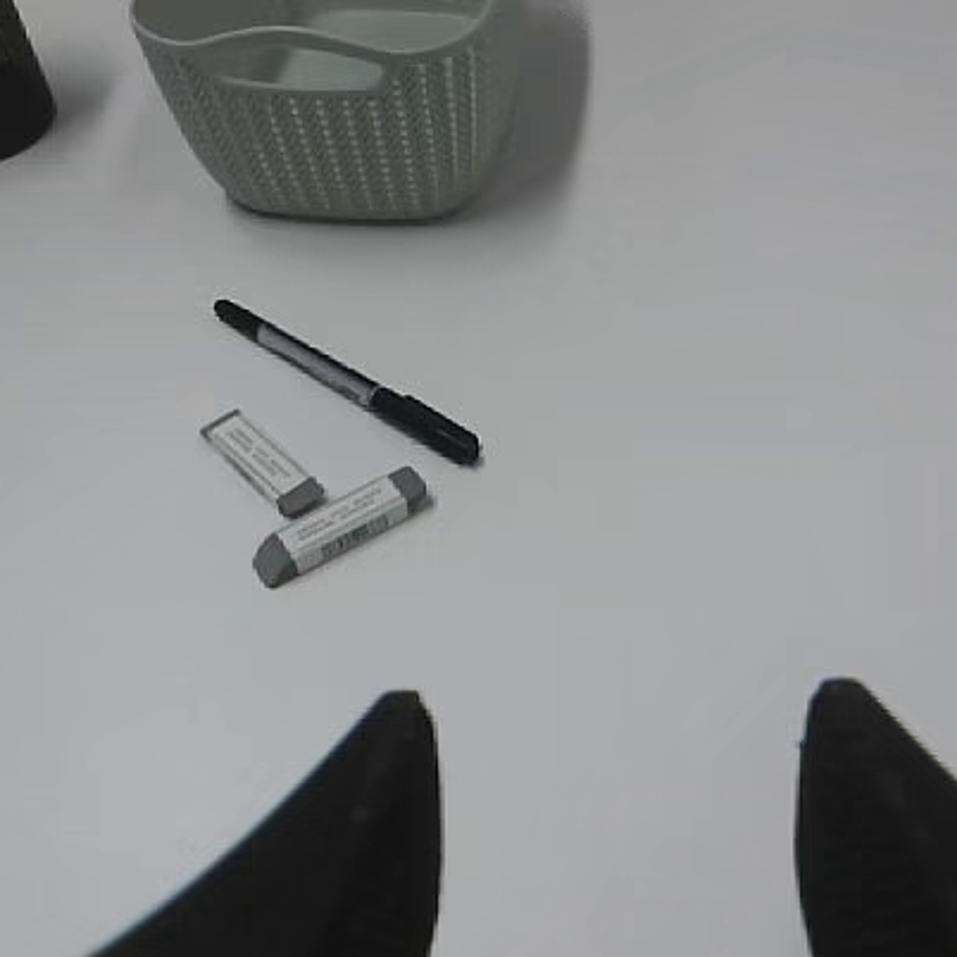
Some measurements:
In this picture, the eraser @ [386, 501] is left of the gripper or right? Pretty sure it's left.
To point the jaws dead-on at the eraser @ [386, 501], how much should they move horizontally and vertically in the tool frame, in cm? The gripper should go 8.1 cm to the left and 9.1 cm down.
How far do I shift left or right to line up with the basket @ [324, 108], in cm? Best guess: 11.2 cm to the left.
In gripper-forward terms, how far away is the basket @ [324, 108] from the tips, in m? 0.399 m forward.
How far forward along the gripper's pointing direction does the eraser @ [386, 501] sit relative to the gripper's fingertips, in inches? About 11.3 in.
